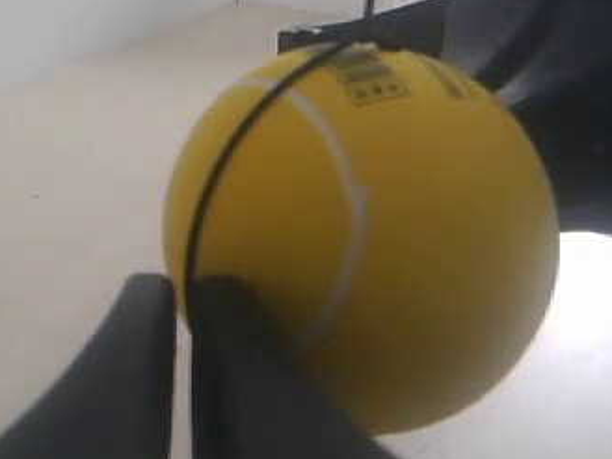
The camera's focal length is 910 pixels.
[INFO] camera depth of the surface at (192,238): 13.0 cm
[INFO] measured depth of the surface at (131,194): 70.2 cm
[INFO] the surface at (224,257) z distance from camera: 12.9 cm
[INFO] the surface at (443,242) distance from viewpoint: 12.8 cm
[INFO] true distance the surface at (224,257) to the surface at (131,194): 58.7 cm
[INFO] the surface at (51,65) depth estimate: 92.7 cm
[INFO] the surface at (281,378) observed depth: 9.1 cm
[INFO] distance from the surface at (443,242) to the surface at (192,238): 3.5 cm
